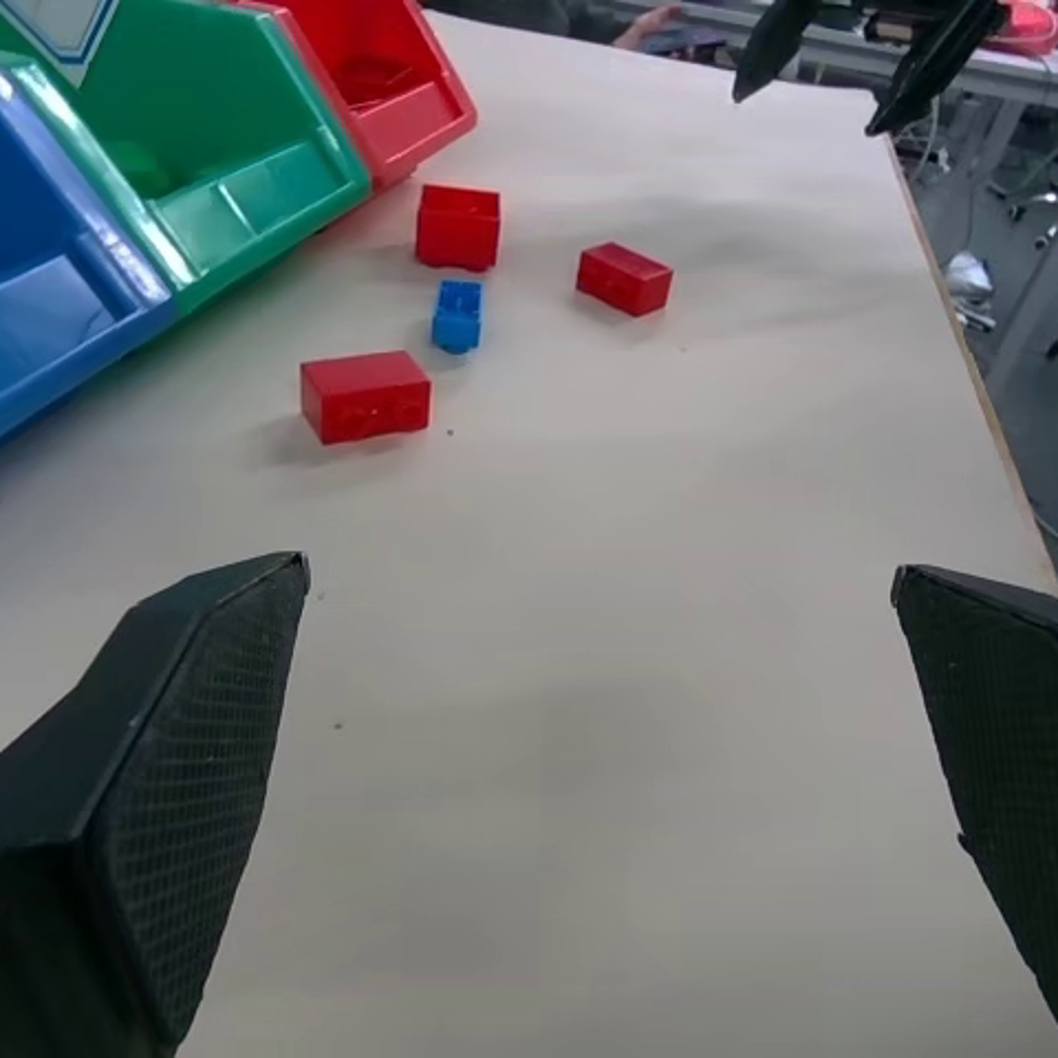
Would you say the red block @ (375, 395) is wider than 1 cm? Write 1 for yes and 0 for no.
1
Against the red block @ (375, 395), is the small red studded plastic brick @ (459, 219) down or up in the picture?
up
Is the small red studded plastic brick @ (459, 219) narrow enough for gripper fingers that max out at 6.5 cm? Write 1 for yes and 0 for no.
1
